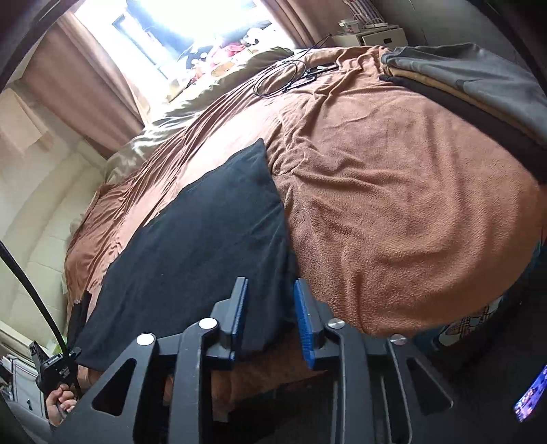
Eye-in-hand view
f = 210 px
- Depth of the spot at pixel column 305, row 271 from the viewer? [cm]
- 17.4 centimetres
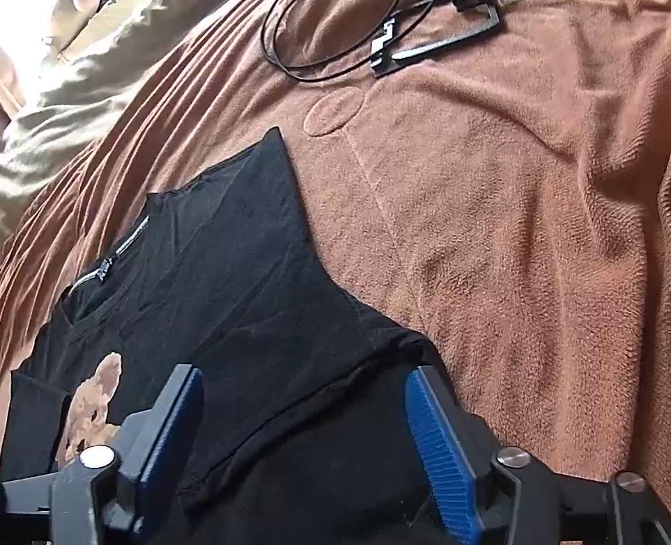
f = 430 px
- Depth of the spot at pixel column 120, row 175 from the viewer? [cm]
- 46.9 centimetres
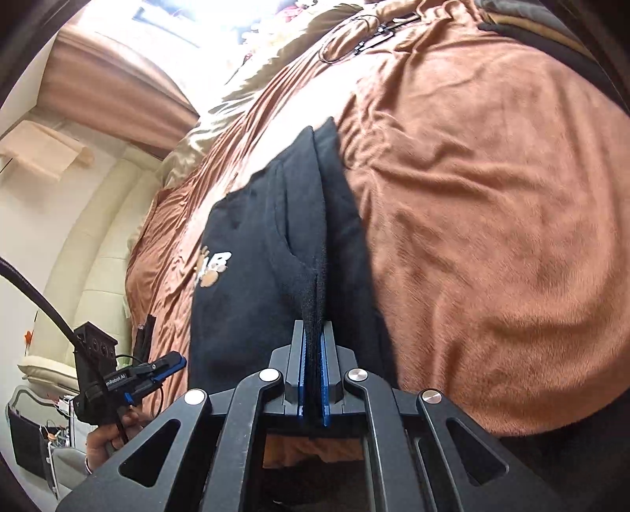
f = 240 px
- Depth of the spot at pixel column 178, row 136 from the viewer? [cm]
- 135.5 centimetres
